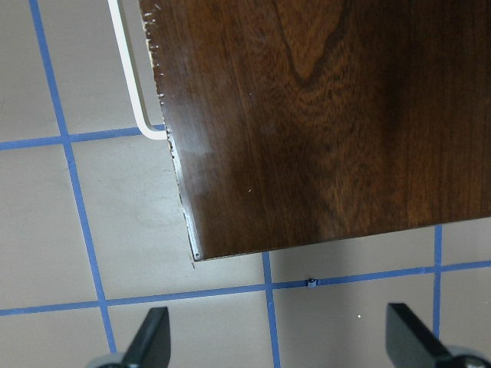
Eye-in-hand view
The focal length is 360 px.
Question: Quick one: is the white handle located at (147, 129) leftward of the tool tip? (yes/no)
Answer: yes

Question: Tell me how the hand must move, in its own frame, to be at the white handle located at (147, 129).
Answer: 97 mm to the left, 88 mm up, 146 mm forward

